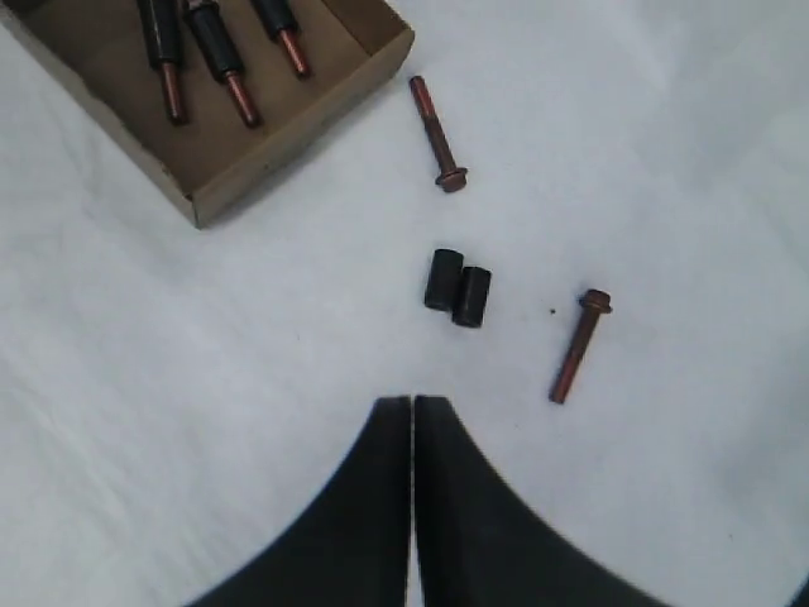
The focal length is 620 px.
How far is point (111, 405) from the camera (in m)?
0.31
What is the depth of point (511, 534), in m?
0.07
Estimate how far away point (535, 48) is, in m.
0.41
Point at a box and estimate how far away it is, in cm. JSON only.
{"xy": [206, 163], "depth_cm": 33.7}
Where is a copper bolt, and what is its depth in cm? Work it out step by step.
Position in the image: (594, 304)
Edges: (551, 390), (602, 291)
Span in the image = √((602 − 551)² + (390 − 291)²) = 111 px
Physical span ≈ 6.7 cm
Distance = focal length × physical span ÷ span in the image = 620 × 6.7 ÷ 111 = 37.4 cm
